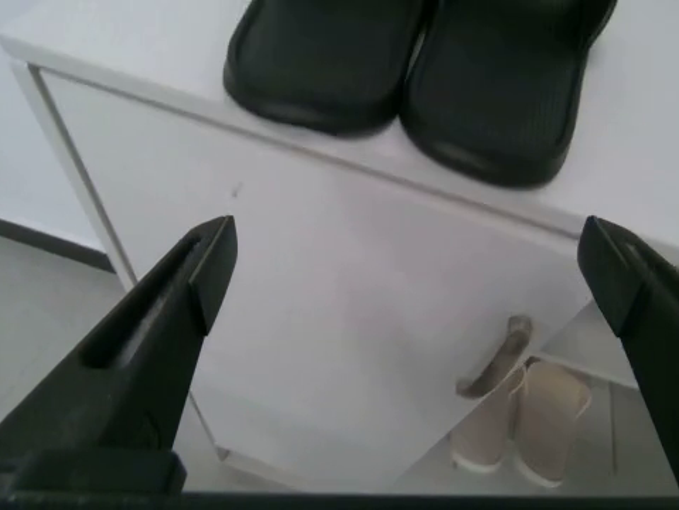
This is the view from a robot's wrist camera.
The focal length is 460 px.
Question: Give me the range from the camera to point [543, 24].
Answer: 0.233 meters

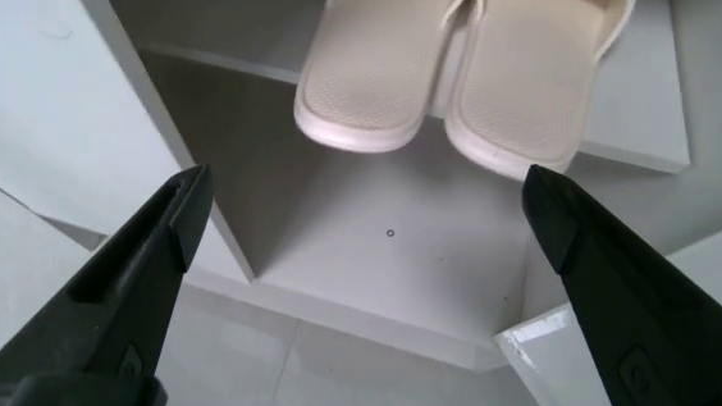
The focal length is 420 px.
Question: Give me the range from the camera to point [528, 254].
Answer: 0.432 meters

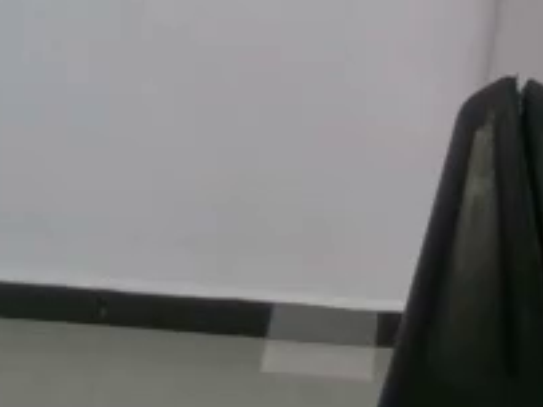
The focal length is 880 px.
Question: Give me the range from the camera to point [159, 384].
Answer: 0.850 meters

